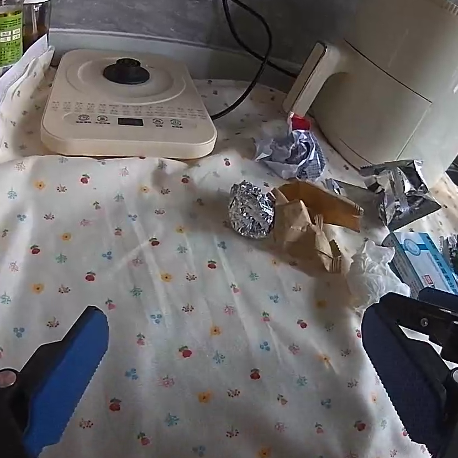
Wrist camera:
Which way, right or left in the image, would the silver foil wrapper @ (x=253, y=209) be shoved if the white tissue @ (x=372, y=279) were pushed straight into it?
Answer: Left
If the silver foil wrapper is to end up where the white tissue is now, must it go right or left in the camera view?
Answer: Right
